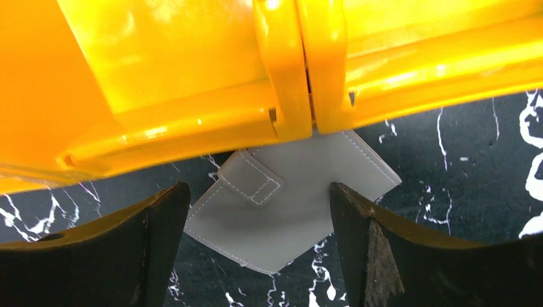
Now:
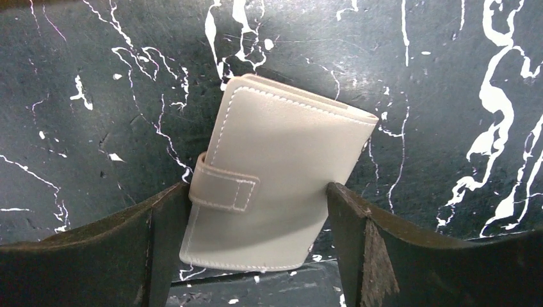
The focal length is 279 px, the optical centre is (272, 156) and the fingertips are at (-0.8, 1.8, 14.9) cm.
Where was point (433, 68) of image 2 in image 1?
[472, 169]
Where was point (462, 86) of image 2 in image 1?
[505, 182]
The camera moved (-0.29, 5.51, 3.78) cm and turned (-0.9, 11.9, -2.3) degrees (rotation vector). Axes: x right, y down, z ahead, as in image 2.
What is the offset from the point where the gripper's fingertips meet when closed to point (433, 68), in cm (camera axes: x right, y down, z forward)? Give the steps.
In image 1: (472, 169)
Lens distortion: small
Corrected for the turn = (472, 169) rotated by (0.9, -11.9, 2.3) degrees = (394, 169)
Disparity in y = 169 - 68 = 101 px
Pixels from centre = 169 - 156 = 13 px
Depth = (focal length * move down - pixels from centre * move ahead) / disparity = (279 * 5.51 - 13 * 3.78) / 101 = (1537.29 - 49.14) / 101 = 1488.15 / 101 = 14.7 cm
Right of the camera: about 8.6 cm
Down from the camera: about -4.8 cm
From the fingertips = (right, down, depth) - fingertips = (8.6, -4.8, 14.7) - (-0.8, 1.8, 14.9) = (9.4, -6.6, -0.2) cm
Between the fingers? no
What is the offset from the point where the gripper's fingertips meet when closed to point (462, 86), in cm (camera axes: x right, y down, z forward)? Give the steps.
In image 1: (505, 182)
Lens distortion: small
Corrected for the turn = (505, 182) rotated by (0.9, -11.9, 2.3) degrees = (419, 181)
Disparity in y = 181 - 86 = 95 px
Pixels from centre = 181 - 156 = 25 px
Depth = (focal length * move down - pixels from centre * move ahead) / disparity = (279 * 5.51 - 25 * 3.78) / 95 = (1537.29 - 94.5) / 95 = 1442.79 / 95 = 15.2 cm
Right of the camera: about 10.5 cm
Down from the camera: about -3.9 cm
From the fingertips = (right, down, depth) - fingertips = (10.5, -3.9, 15.2) - (-0.8, 1.8, 14.9) = (11.3, -5.7, 0.3) cm
Between the fingers? no
